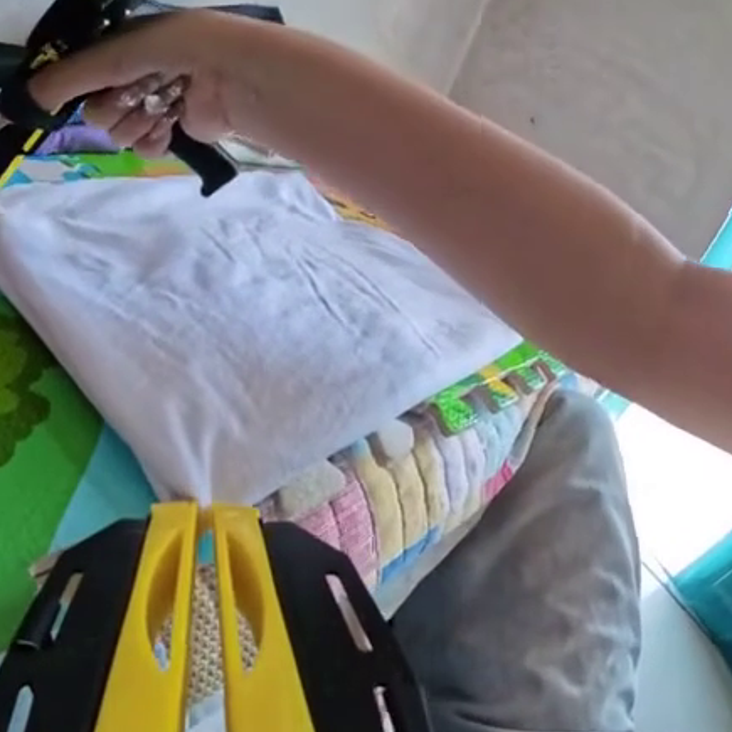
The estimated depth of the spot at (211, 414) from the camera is 23.6 centimetres.
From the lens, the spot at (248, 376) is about 27.4 centimetres away.
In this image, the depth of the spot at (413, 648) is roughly 48.7 centimetres.
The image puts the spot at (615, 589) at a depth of 45.1 centimetres.
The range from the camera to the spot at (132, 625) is 6.7 centimetres.
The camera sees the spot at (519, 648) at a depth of 42.6 centimetres.
